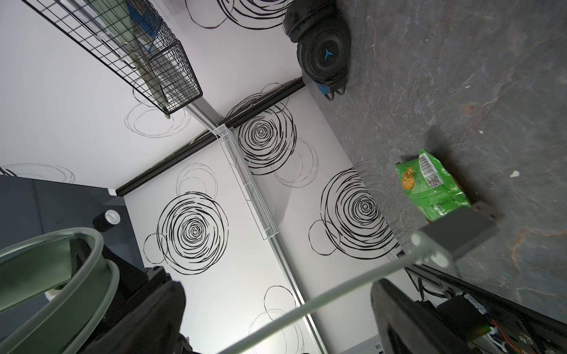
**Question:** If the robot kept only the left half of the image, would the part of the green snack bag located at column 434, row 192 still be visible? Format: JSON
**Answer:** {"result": "no"}

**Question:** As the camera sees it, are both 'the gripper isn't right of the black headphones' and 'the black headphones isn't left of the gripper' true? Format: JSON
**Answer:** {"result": "yes"}

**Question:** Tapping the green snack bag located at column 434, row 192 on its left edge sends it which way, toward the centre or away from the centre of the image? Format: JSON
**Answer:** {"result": "away from the centre"}

